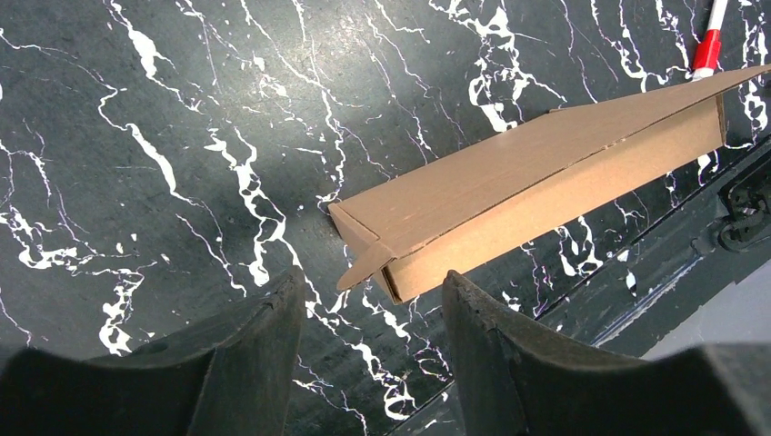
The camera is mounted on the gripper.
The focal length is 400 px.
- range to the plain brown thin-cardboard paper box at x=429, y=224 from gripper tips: 29 millimeters
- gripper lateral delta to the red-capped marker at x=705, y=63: right 295 millimeters
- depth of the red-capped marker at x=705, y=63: 348 millimeters
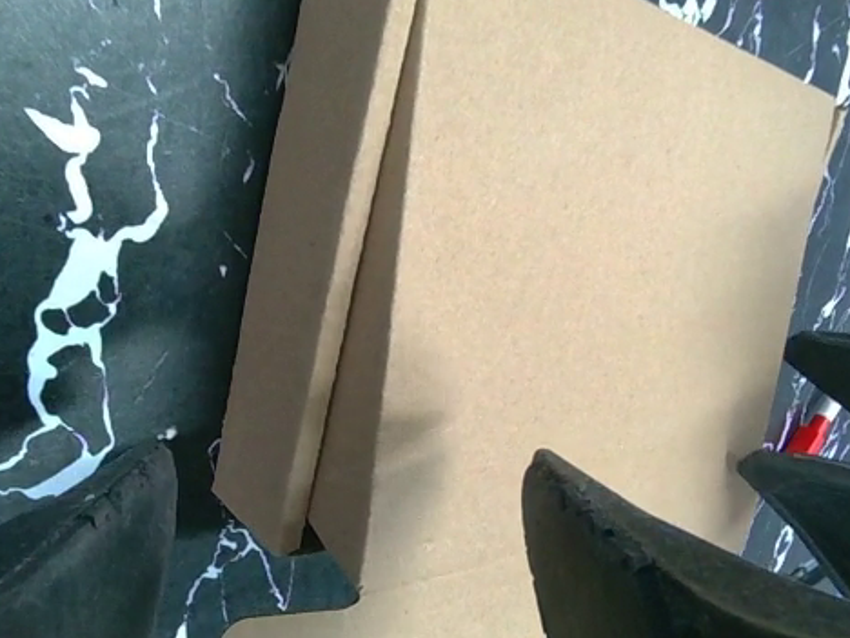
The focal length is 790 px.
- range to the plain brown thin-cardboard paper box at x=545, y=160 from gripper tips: 74 millimeters
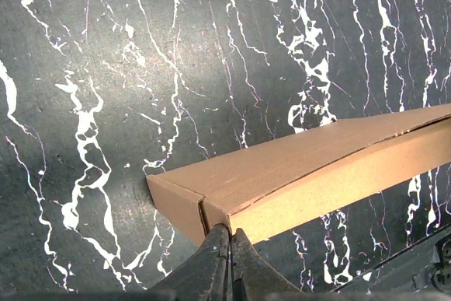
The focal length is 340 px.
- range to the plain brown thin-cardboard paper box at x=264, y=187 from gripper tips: 32 millimeters
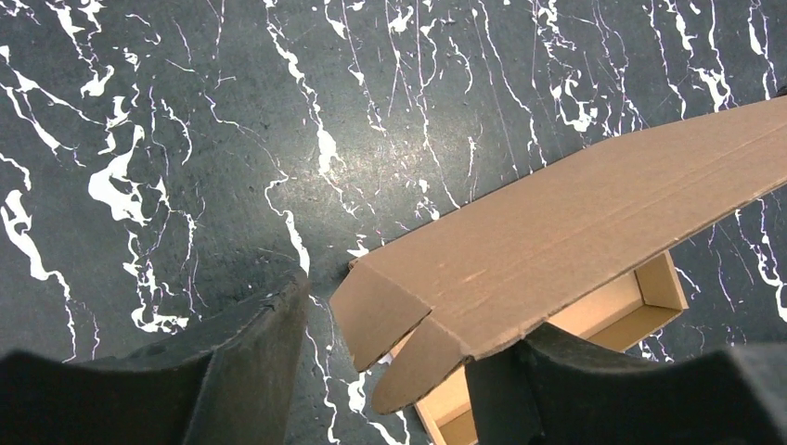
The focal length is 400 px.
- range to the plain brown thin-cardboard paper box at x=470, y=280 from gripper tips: 38 millimeters
